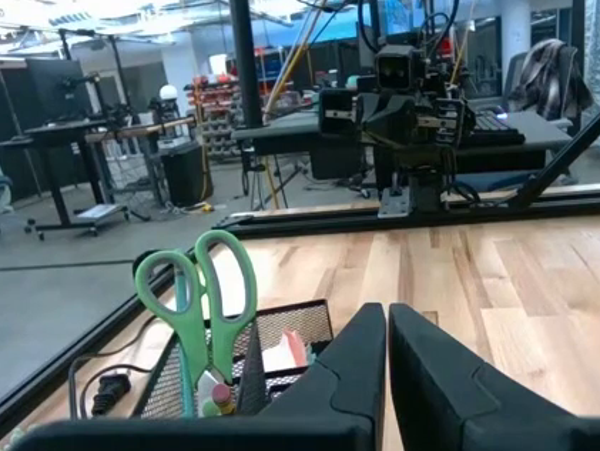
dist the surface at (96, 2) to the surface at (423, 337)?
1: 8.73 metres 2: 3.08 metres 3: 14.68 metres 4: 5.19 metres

4

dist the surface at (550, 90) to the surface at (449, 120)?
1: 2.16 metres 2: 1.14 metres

1

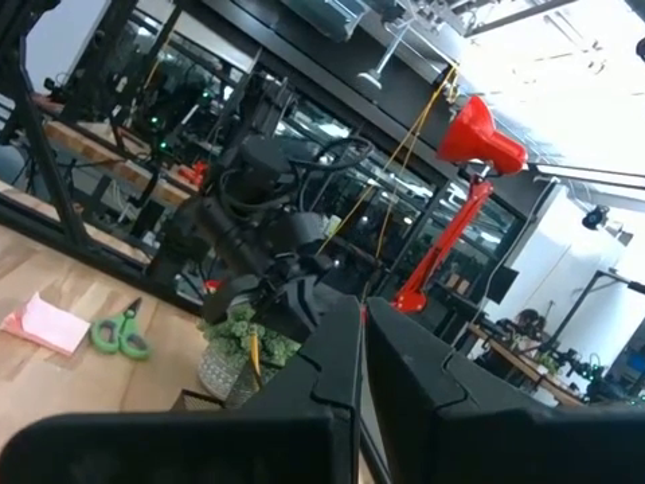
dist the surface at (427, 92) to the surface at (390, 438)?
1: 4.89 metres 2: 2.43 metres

1

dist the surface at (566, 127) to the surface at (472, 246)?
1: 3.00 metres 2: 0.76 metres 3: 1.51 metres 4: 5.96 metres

3

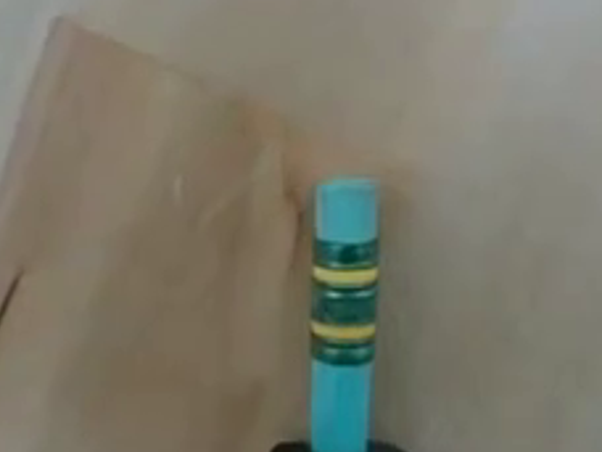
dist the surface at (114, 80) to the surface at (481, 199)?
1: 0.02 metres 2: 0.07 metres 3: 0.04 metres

3

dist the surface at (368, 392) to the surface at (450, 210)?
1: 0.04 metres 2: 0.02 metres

2

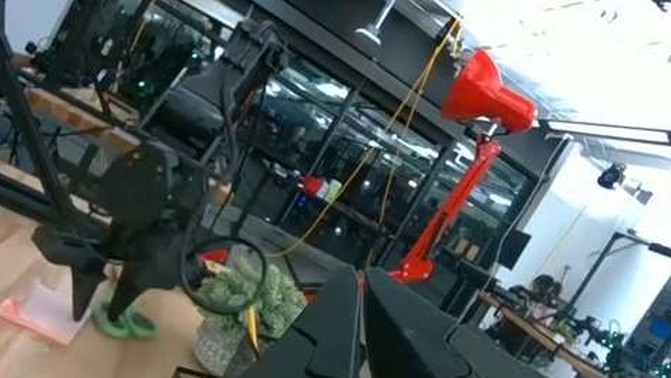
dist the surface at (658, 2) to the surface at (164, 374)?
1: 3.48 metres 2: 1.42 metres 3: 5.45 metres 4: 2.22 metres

1

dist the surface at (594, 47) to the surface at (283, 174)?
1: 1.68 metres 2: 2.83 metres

2

